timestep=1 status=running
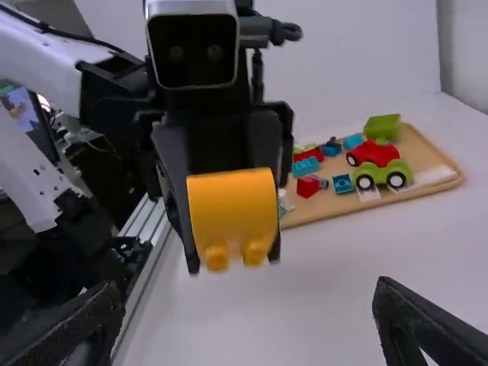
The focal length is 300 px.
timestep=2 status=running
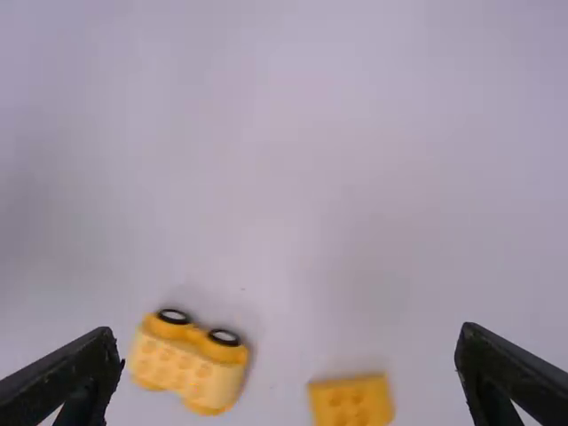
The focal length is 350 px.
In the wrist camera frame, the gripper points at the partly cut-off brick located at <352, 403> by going down.
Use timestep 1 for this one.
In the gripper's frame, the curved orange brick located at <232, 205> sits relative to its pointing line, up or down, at 0.017 m up.
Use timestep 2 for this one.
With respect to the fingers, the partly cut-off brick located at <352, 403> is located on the right.
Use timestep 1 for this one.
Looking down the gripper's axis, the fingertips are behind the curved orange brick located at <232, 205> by 0.028 m.
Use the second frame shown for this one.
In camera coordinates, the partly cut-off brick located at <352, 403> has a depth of 0.251 m.
